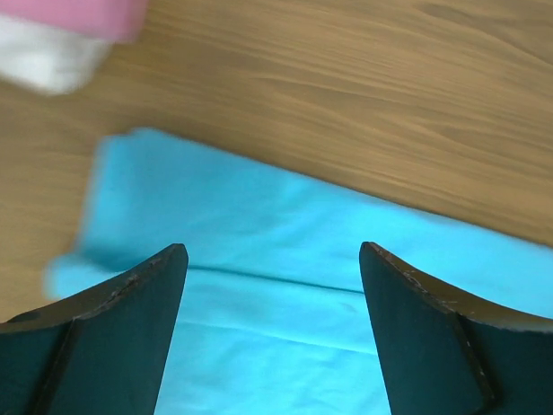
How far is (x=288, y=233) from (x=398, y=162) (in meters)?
0.089

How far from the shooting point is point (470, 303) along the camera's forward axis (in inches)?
3.28

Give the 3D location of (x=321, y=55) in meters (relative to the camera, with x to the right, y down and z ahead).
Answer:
(0.029, -0.099, 0.226)

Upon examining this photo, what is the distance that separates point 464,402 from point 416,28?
0.234 m

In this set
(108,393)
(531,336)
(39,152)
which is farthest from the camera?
(39,152)

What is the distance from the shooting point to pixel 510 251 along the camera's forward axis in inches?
9.85

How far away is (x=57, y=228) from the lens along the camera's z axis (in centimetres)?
21.4

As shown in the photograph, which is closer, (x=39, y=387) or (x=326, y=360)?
(x=39, y=387)

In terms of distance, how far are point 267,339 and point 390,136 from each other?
0.522ft

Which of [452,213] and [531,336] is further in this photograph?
[452,213]

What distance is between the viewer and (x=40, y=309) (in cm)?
8.2

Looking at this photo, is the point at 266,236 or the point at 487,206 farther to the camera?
the point at 487,206

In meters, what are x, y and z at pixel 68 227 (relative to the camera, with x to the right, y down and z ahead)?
(-0.129, 0.012, 0.215)

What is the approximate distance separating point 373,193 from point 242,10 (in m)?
0.144

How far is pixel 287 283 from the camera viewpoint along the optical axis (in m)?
0.232

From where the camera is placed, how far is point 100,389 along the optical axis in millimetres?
78

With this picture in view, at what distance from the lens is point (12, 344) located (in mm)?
52

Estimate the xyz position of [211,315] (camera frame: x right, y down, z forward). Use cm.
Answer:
(-4.2, 7.0, 22.7)

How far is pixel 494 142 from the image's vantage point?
24.6 centimetres

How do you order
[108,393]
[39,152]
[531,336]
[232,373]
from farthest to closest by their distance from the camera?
1. [232,373]
2. [39,152]
3. [108,393]
4. [531,336]

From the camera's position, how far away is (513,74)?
24.4cm

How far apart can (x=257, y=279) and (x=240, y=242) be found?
27mm

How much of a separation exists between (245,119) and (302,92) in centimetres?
4.1
